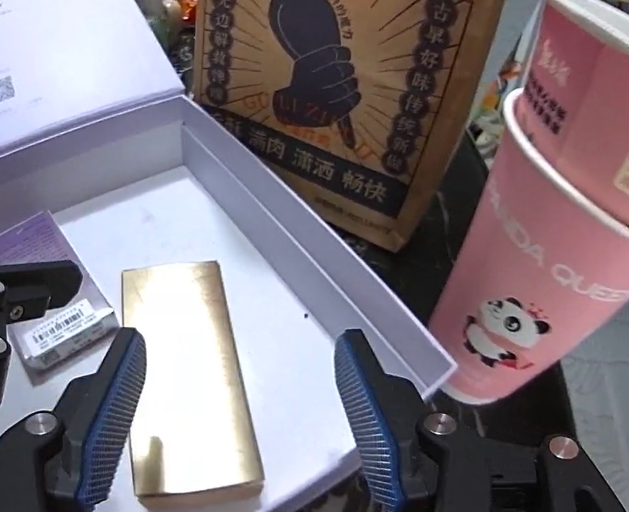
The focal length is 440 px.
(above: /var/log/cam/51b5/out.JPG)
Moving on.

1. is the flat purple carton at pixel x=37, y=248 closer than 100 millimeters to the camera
no
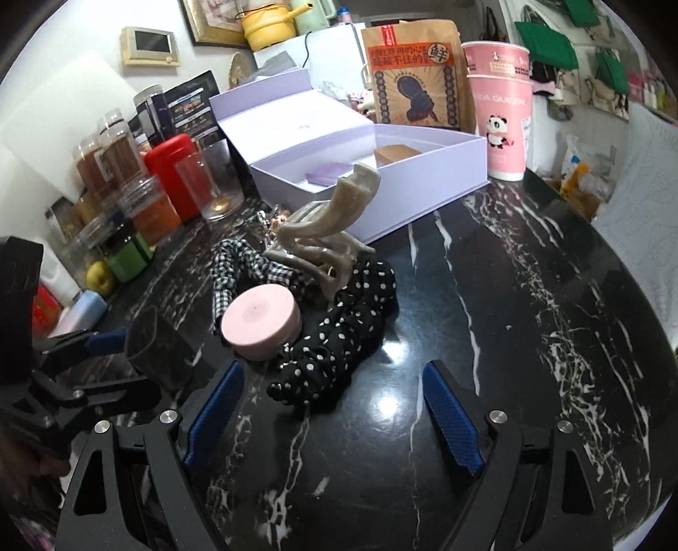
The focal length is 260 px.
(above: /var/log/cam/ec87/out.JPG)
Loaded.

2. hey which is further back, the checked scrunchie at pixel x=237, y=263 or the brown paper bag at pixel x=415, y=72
the brown paper bag
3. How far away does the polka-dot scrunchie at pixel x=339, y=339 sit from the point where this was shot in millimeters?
124 millimeters
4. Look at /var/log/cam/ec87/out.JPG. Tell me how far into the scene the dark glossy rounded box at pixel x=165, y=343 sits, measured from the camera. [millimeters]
135 millimeters
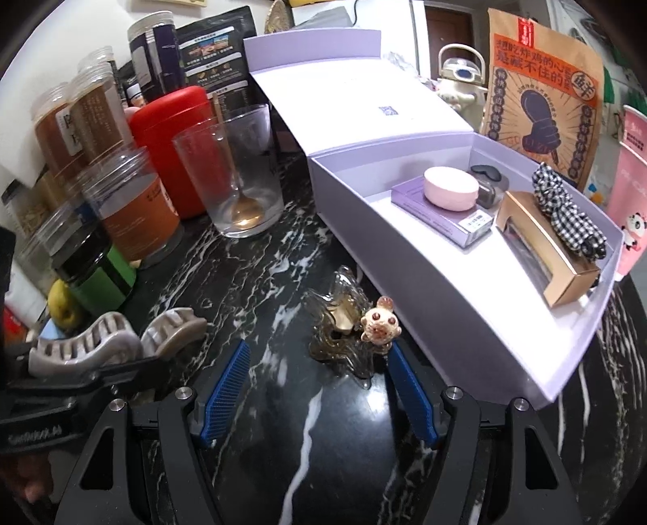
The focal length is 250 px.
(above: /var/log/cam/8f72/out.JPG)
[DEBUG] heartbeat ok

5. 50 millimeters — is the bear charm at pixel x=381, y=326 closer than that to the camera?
no
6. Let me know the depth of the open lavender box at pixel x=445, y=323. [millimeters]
98 millimeters
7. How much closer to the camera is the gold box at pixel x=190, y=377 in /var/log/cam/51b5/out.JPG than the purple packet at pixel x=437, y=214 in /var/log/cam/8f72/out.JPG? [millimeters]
27 millimeters
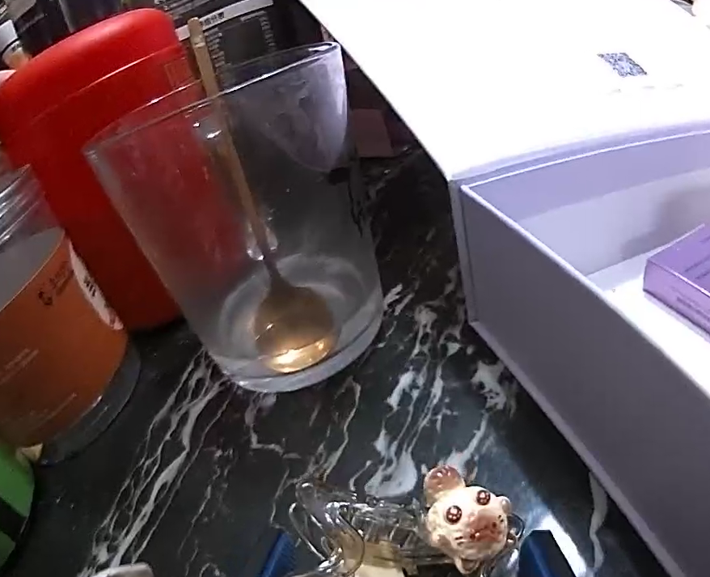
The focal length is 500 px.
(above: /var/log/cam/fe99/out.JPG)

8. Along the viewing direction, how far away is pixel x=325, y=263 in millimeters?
157 millimeters
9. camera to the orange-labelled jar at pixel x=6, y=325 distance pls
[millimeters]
156 millimeters
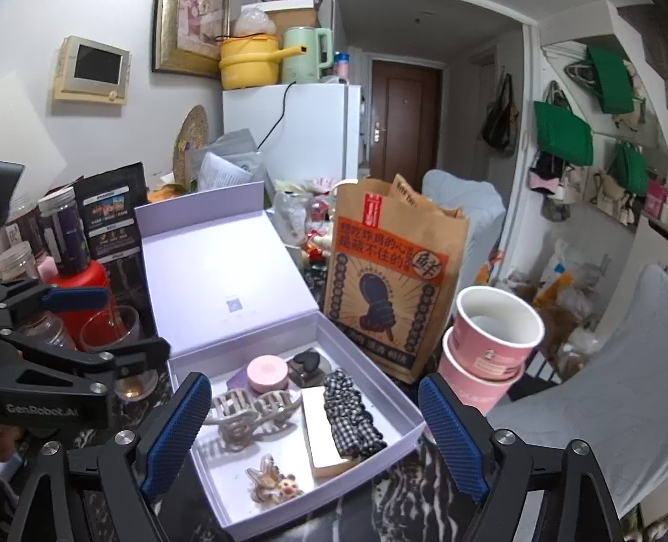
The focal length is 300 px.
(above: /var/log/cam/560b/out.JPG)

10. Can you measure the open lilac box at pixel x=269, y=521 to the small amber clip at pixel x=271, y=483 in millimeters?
40 millimeters
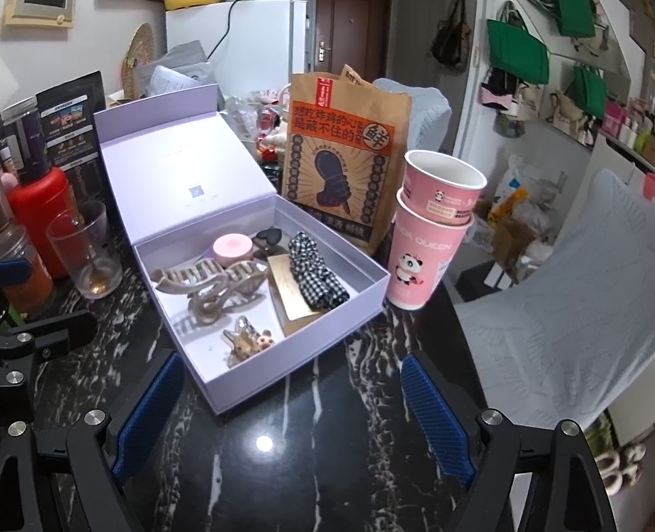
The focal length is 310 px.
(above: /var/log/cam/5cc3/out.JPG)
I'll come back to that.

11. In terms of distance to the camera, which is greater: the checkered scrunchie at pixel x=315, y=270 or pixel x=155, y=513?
the checkered scrunchie at pixel x=315, y=270
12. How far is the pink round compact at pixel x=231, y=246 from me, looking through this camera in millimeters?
365 millimeters
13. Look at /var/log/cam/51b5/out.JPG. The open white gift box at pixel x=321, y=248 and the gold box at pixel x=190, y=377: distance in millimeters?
82 millimeters
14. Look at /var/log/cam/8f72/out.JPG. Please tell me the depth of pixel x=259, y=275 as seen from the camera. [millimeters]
188 millimeters
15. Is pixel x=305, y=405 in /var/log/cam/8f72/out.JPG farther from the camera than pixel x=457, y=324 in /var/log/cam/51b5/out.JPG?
no
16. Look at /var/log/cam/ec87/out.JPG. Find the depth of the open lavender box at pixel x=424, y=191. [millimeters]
213 millimeters
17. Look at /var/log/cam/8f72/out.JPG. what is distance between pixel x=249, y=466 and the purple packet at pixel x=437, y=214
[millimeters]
213 millimeters
